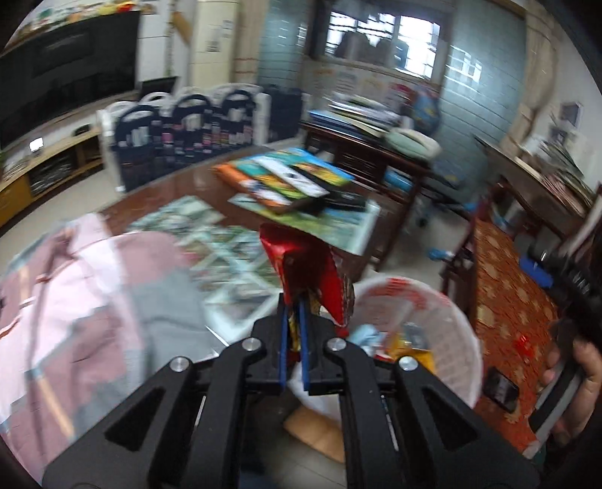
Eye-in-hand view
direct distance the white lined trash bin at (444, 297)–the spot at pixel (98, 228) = 0.706 meters
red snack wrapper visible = yes
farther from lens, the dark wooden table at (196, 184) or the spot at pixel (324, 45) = the spot at pixel (324, 45)
